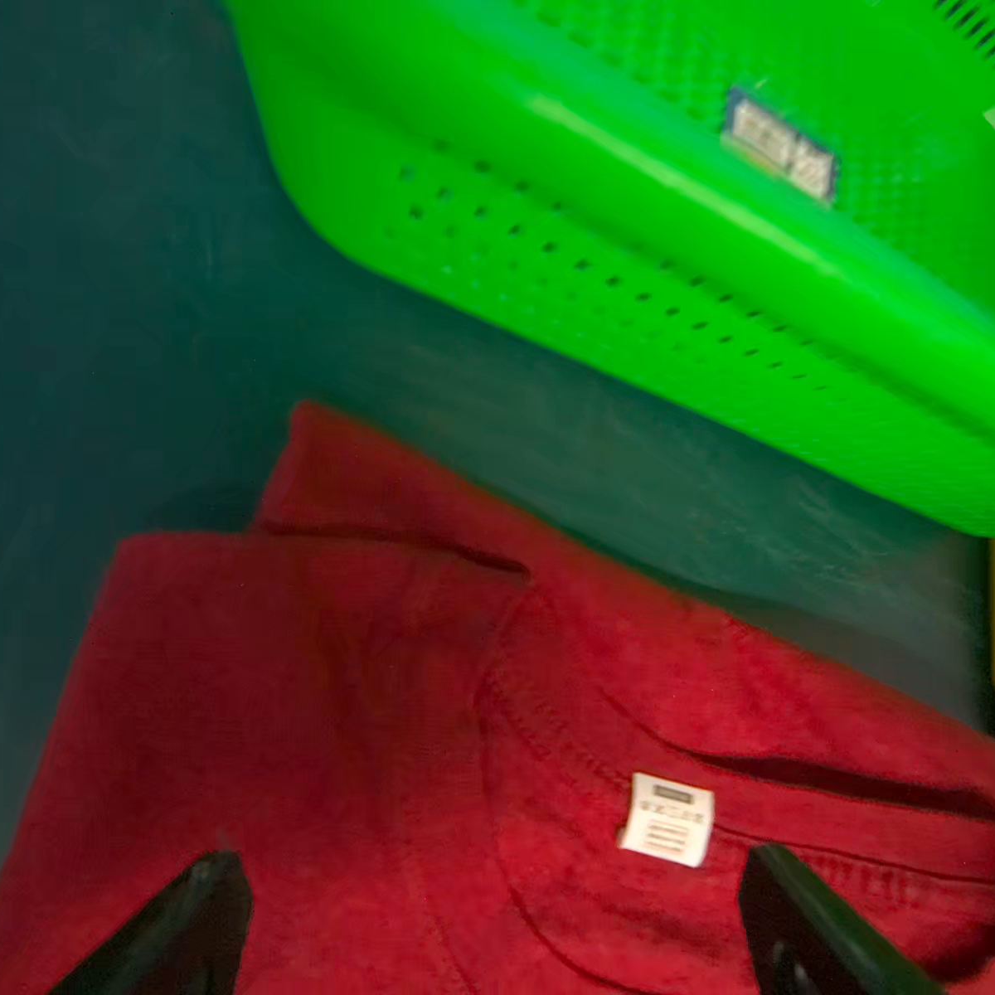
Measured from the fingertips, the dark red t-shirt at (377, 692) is 5.1 centimeters away.
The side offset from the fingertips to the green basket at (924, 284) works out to 7.6 centimeters to the right.
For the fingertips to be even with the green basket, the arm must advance 4.5 centimeters.
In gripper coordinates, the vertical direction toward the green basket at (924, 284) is up.
